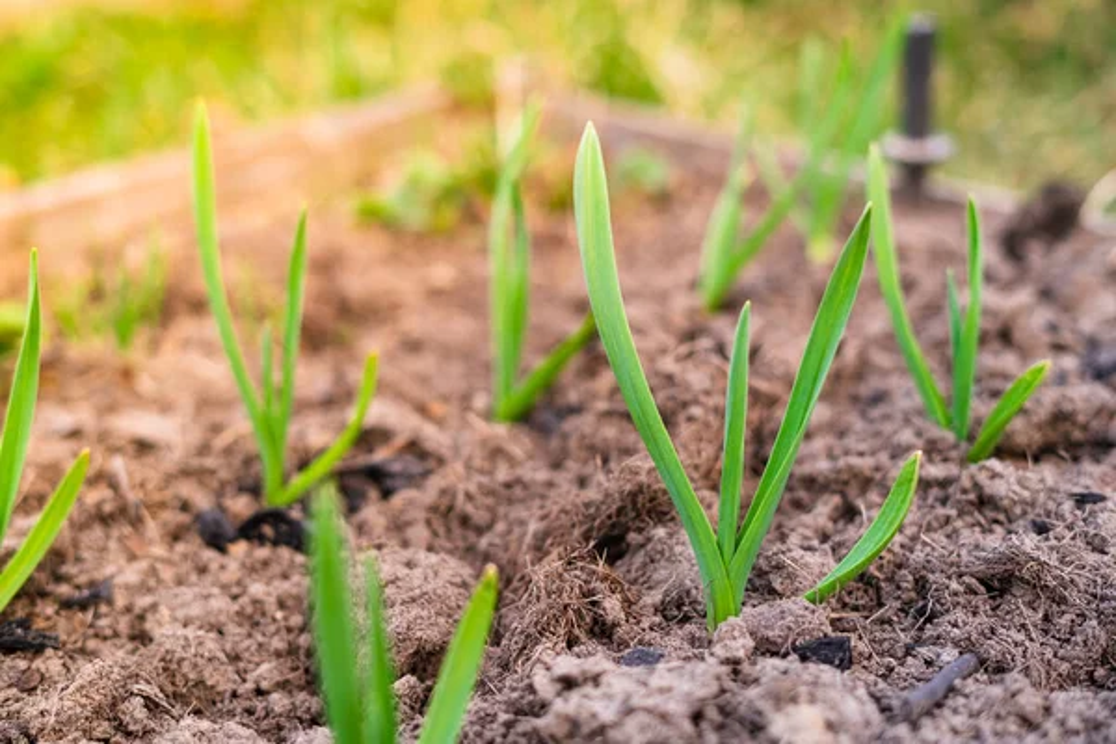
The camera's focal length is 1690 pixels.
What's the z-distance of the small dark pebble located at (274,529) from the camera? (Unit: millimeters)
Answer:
It's 541 millimeters away.
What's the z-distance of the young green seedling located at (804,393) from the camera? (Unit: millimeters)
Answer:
It's 445 millimeters away.
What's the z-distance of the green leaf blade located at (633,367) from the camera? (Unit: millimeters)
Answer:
It's 440 millimeters away.
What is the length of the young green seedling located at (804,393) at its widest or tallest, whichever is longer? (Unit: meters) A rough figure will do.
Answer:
Roughly 0.14 meters at its longest.
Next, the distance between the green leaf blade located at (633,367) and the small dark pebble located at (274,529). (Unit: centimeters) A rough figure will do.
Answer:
approx 16 centimeters
